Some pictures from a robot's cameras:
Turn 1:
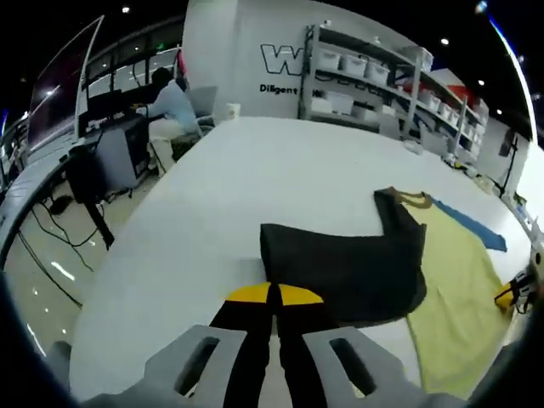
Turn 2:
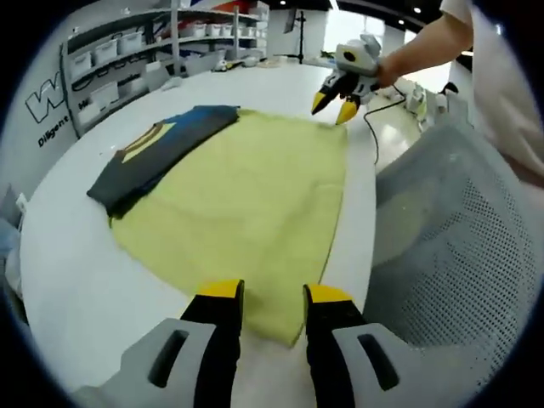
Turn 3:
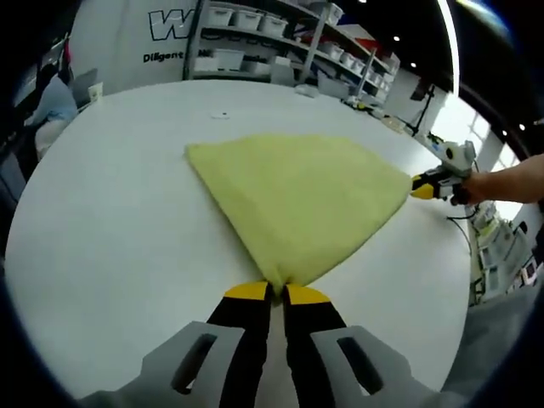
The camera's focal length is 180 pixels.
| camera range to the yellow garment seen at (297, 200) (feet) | 0.6 |
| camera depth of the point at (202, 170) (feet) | 0.6 |
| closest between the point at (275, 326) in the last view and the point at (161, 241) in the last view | point at (275, 326) in the last view |
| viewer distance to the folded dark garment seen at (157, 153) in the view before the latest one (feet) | 0.8 |
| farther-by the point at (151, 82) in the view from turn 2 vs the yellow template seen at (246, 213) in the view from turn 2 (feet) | 3.8 |
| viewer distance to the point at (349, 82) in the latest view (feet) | 10.4 |
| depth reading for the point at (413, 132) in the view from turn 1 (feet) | 7.7 |
